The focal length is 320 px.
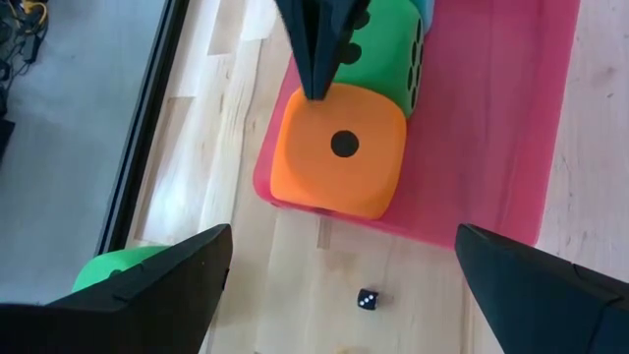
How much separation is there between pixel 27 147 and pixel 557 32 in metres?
2.775

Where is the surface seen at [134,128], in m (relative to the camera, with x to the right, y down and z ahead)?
(-0.215, -0.060, 0.372)

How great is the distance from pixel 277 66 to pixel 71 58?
252.5 cm

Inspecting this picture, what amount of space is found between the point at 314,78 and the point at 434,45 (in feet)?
0.549

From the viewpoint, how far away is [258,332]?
0.278m

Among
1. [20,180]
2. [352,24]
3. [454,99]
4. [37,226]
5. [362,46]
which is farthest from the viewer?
[20,180]

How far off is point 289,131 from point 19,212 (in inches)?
99.37

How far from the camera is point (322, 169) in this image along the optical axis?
0.199 m

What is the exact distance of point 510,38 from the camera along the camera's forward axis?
10.35 inches

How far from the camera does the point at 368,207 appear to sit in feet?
0.662

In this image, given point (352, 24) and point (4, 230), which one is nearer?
point (352, 24)

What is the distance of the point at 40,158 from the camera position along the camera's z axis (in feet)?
6.512

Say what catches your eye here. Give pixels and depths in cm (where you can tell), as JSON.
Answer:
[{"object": "orange die", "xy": [339, 147], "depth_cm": 19.8}, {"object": "green die", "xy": [388, 49], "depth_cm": 20.9}, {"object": "teal die", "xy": [425, 9]}]

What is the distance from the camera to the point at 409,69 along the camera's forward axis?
22.1 centimetres

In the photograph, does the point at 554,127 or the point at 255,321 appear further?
the point at 255,321

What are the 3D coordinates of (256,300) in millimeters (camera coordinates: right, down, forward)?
(-55, 109, 286)

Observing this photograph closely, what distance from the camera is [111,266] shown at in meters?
0.250

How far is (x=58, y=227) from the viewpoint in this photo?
69.99 inches
